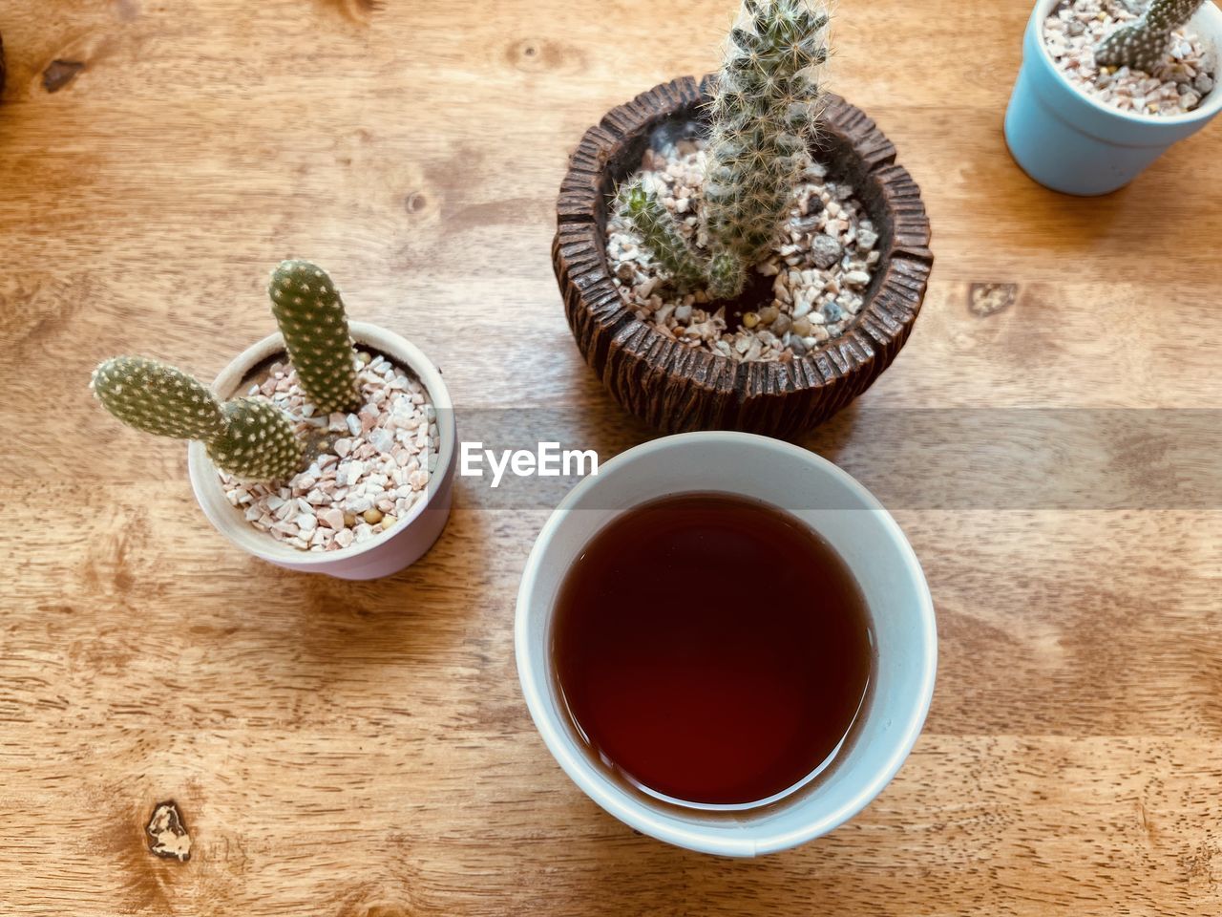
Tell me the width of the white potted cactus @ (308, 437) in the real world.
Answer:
5.9 cm
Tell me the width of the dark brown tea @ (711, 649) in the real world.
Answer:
7.5 cm
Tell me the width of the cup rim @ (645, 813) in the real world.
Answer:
8.2 cm
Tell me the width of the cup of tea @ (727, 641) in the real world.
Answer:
9.4 cm
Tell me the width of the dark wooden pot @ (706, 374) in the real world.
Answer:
8.4 cm
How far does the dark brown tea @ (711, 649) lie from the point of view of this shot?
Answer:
33.3 cm
